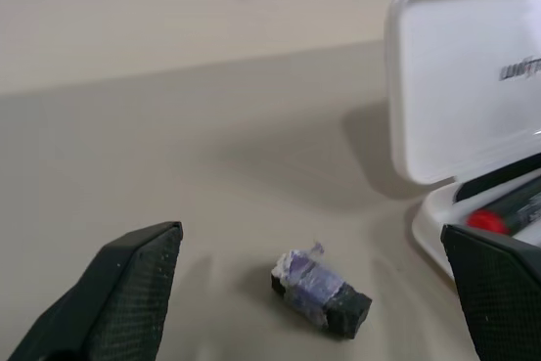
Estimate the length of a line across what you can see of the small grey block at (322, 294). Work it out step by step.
Physical span: about 3.7 cm
Edges: (285, 254), (357, 332)
Apparent span = sqrt((357 - 285)^2 + (332 - 254)^2) = 106 px
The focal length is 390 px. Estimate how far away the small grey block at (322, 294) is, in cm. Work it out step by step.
Depth = focal length * physical span / apparent span = 390 * 3.7 / 106 = 13.6 cm
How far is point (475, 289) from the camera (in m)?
0.086
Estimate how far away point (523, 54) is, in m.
0.189
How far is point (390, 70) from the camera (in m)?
0.166
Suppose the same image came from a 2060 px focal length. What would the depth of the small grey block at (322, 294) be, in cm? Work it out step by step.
Depth = focal length * physical span / apparent span = 2060 * 3.7 / 106 = 71.9 cm
